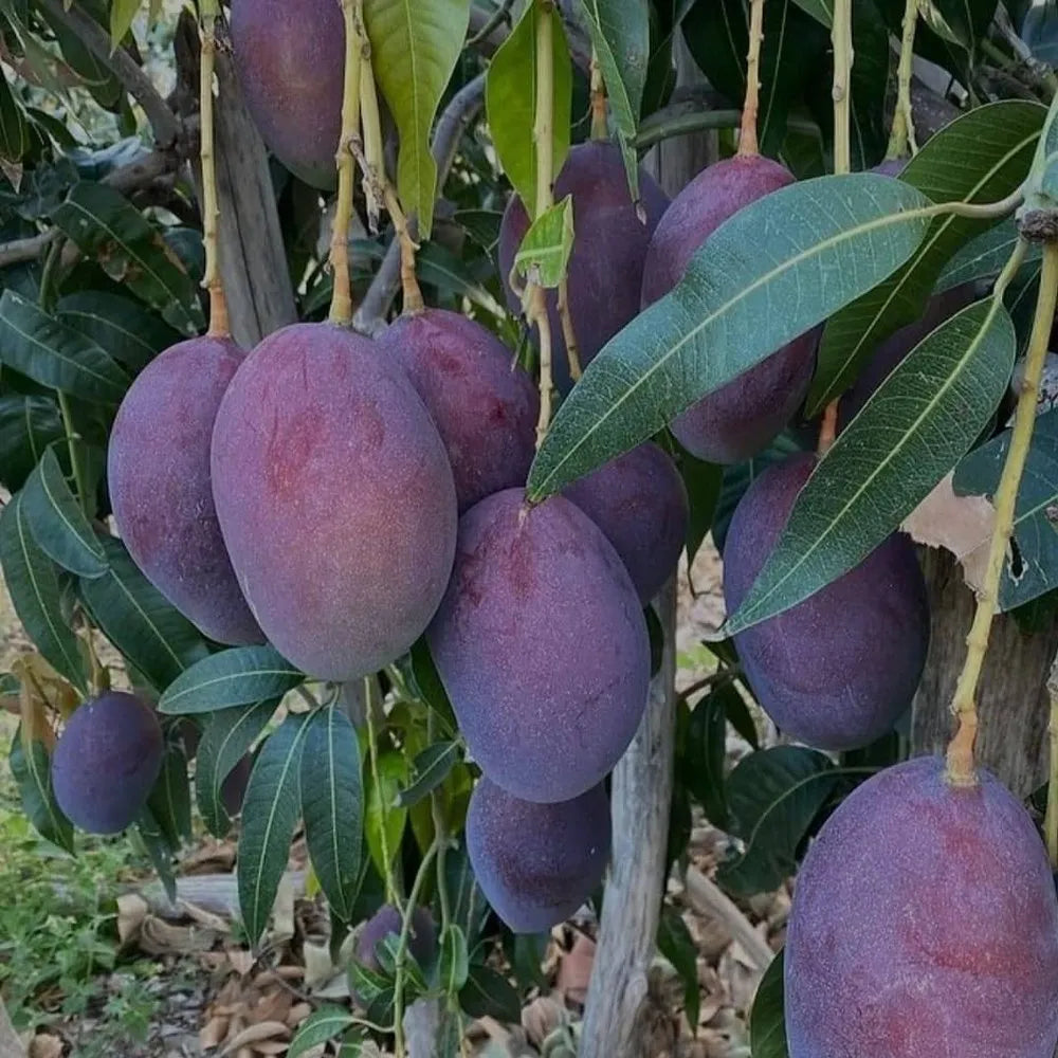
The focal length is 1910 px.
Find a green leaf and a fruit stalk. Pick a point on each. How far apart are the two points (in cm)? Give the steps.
Green leaf: at (731, 312), depth ≈ 62.5 cm
Fruit stalk: at (1004, 520), depth ≈ 60.0 cm
Offset across the image ≈ 10.7 cm
Depth offset = 62.5 − 60.0 = 2.5 cm
Distance = √(offset across the image² + depth offset²) = √(10.7² + 2.5²) = 11.0 cm
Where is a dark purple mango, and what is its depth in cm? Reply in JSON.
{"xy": [333, 498], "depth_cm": 66.2}
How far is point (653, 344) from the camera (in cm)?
62.5
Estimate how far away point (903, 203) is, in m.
0.643
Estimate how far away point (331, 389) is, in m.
0.666
